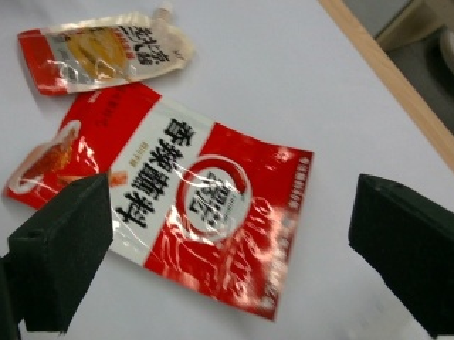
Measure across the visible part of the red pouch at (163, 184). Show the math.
Actual size ≈ 21.1 cm
Opposite edges: (52, 140), (293, 237)
Size in the image = sqrt((293 - 52)^2 + (237 - 140)^2) = 260 px
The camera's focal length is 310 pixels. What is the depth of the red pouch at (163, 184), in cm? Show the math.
Depth = focal length * actual size / size in the image = 310 * 21.1 / 260 = 25.2 cm
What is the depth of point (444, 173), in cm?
37.9
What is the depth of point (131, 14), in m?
0.340
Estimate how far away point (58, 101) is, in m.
0.275
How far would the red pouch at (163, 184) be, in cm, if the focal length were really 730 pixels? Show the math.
Depth = focal length * actual size / size in the image = 730 * 21.1 / 260 = 59.2 cm
